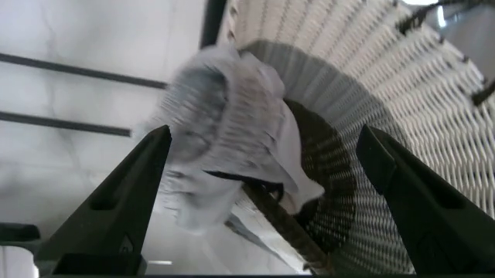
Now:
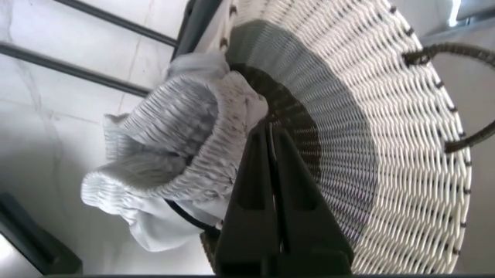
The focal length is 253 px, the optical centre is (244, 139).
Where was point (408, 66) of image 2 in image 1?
[405, 34]
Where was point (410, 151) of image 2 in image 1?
[438, 120]
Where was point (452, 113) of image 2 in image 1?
[465, 63]
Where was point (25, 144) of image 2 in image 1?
[67, 204]
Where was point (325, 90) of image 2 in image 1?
[336, 91]
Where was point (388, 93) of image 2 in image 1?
[396, 69]
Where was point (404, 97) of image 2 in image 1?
[412, 67]
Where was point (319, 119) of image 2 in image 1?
[338, 123]
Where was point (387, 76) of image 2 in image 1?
[389, 53]
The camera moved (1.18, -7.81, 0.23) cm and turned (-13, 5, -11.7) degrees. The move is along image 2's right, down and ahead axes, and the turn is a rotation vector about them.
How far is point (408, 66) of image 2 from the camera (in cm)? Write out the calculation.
Same point in image 1: (405, 34)
Lens distortion: small
With the camera's turn undone = (405, 34) rotated by (13, -5, 11.7) degrees = (416, 4)
Shift in y = 4 - 66 = -62 px
Pixels from centre = 4 - 139 = -135 px
Depth = (focal length * move down - pixels from centre * move ahead) / shift = (253 * (-7.81) - (-135) * 0.23) / (-62) = (-1975.93 - (-31.05)) / (-62) = -1944.88 / (-62) = 31.4 cm
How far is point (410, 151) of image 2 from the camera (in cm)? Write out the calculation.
Same point in image 1: (438, 120)
Lens distortion: small
With the camera's turn undone = (438, 120) rotated by (13, -5, 11.7) degrees = (415, 101)
Shift in y = 101 - 151 = -50 px
Pixels from centre = 101 - 139 = -38 px
Depth = (focal length * move down - pixels from centre * move ahead) / shift = (253 * (-7.81) - (-38) * 0.23) / (-50) = (-1975.93 - (-8.74)) / (-50) = -1967.19 / (-50) = 39.3 cm
